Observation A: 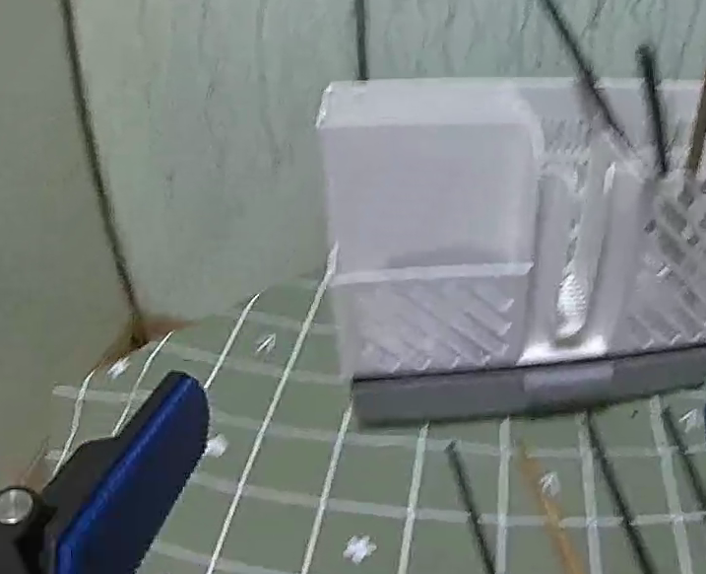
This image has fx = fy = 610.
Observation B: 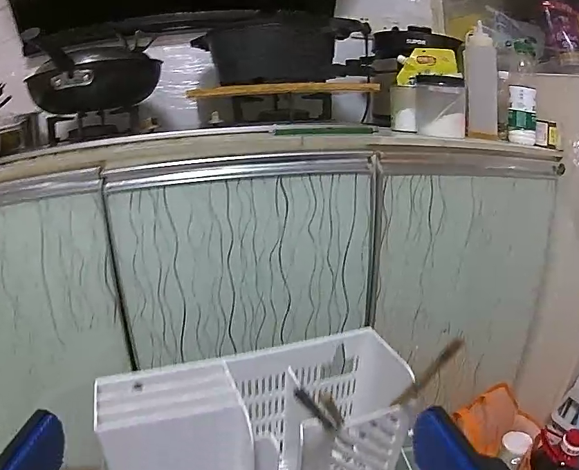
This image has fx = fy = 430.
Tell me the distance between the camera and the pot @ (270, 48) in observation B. 834 mm
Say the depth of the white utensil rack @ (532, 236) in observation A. 292 mm
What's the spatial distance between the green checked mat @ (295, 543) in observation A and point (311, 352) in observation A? 153 mm
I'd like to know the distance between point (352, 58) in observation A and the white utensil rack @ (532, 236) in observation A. 503 mm
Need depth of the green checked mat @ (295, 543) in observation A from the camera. 300 mm
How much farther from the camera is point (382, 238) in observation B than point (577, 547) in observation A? 452 mm
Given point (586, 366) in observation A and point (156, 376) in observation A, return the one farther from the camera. Point (156, 376) in observation A
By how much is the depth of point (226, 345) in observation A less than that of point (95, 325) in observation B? 264 mm
